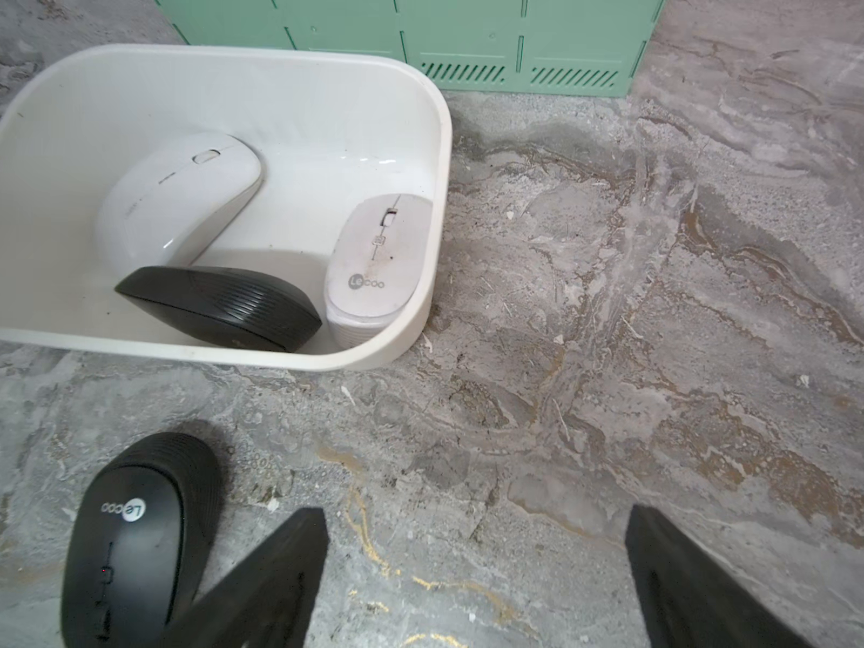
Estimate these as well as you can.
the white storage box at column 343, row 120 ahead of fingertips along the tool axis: 0.19 m
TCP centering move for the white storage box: Left 0.09 m, up 0.09 m
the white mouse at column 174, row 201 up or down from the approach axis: Up
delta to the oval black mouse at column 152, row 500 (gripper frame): Left 0.16 m, down 0.06 m, forward 0.06 m
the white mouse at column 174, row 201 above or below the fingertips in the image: Above
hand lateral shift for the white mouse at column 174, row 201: Left 0.19 m
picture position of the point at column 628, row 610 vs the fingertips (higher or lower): Lower
